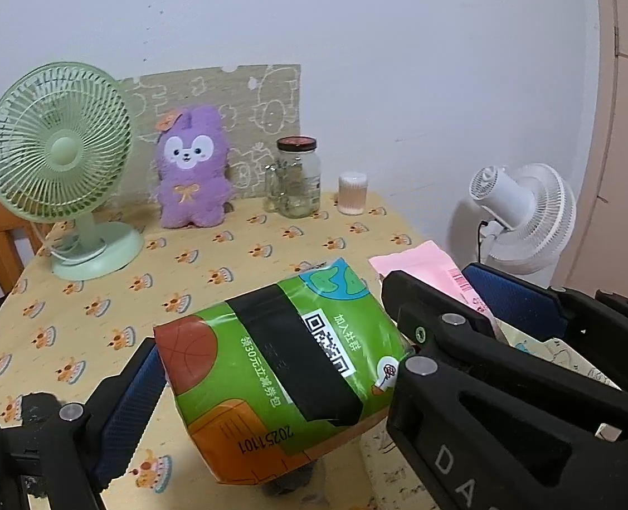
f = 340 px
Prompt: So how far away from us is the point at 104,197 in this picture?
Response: 42.2 centimeters.

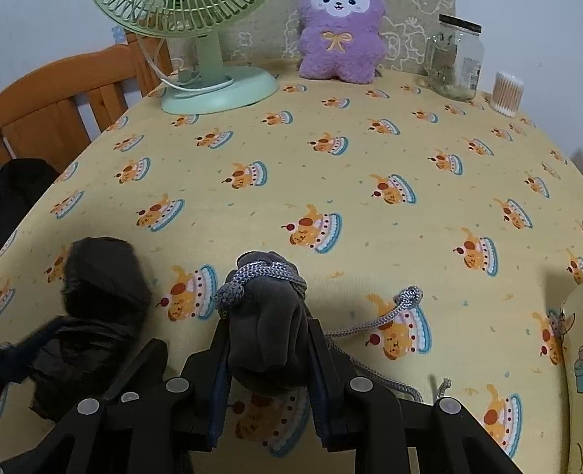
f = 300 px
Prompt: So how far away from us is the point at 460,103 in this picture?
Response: 39.0 centimeters.

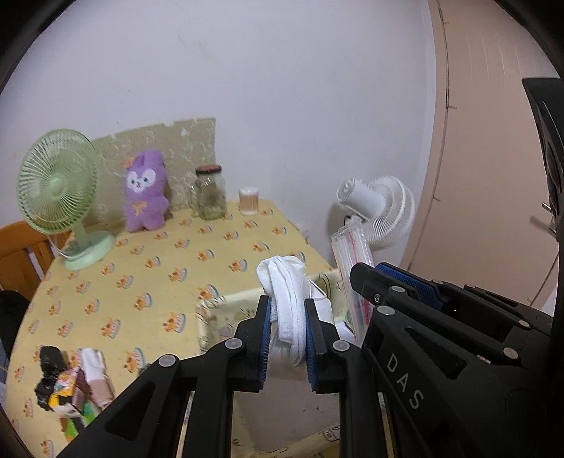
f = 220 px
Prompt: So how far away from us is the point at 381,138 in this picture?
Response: 79.7 centimeters.

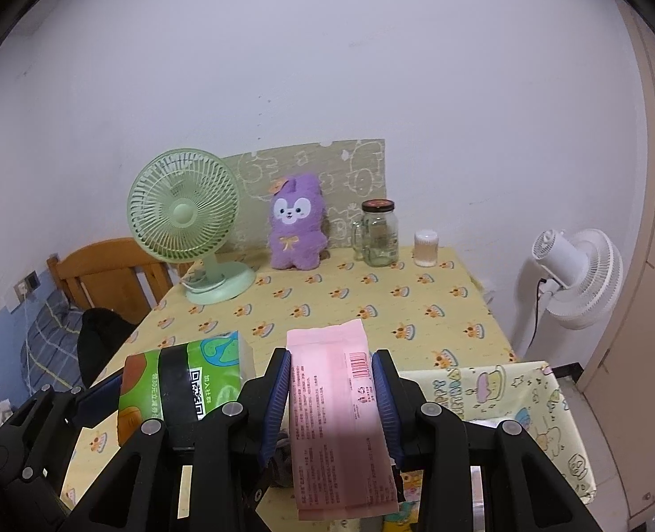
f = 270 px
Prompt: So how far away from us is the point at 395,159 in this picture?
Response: 62.6 centimeters.

